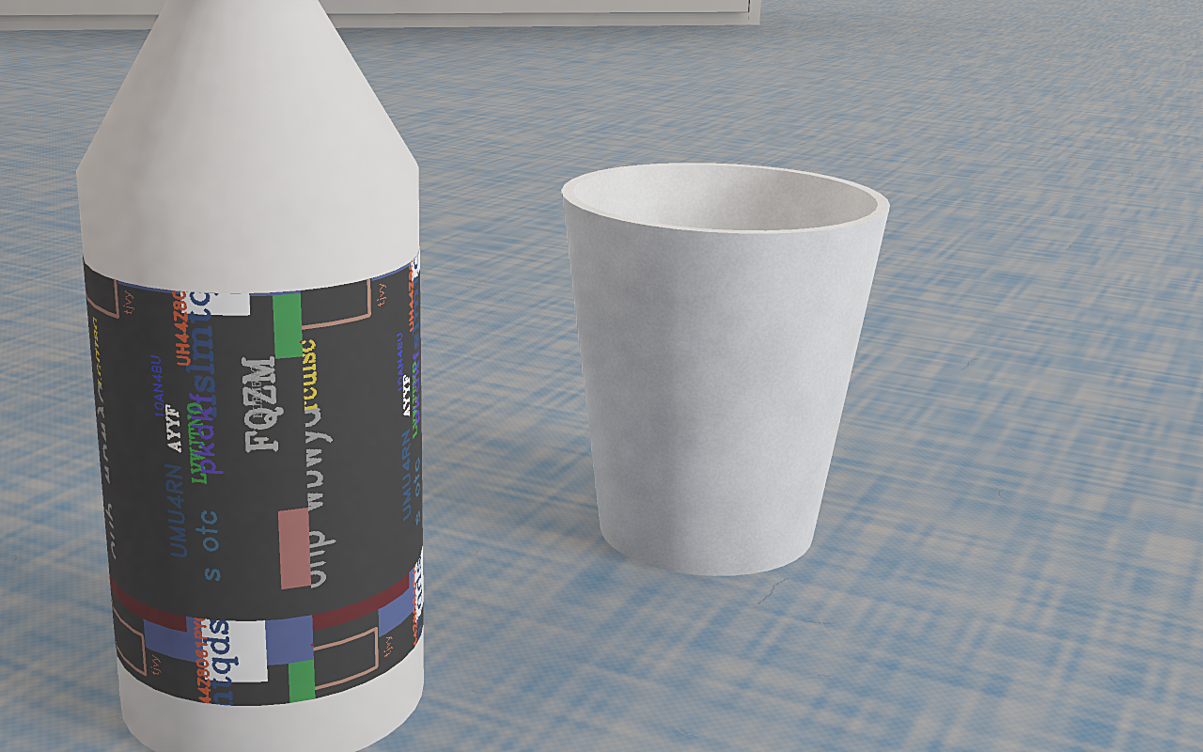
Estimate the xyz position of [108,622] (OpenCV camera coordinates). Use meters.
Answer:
(-0.116, 0.058, 0.361)

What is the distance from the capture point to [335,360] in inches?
11.17

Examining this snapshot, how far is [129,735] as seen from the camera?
31.6cm

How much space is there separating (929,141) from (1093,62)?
519mm

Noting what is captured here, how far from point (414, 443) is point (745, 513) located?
10.8 cm

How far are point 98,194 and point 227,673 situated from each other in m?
0.095

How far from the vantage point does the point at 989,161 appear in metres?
0.952

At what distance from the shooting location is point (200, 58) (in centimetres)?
27.3

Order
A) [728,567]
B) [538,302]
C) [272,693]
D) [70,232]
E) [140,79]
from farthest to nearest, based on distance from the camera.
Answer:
1. [70,232]
2. [538,302]
3. [728,567]
4. [272,693]
5. [140,79]

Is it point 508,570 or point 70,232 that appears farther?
point 70,232

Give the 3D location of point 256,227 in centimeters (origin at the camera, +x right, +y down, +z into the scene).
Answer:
(-6.1, -2.6, 26.9)

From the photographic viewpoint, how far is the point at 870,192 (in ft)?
1.308

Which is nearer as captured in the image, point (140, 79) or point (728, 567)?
point (140, 79)

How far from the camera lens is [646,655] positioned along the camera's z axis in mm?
353

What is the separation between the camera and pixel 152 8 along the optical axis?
1461 millimetres

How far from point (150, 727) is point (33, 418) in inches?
8.09

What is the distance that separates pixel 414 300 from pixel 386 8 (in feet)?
4.240

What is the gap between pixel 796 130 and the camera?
103.9 cm

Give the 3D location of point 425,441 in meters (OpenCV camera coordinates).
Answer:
(-0.055, 0.020, 0.477)

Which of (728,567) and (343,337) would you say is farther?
(728,567)

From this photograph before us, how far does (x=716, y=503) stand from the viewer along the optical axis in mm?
384

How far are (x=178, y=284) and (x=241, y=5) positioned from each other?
0.169ft

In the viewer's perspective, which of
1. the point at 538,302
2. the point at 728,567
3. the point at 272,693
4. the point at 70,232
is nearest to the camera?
the point at 272,693
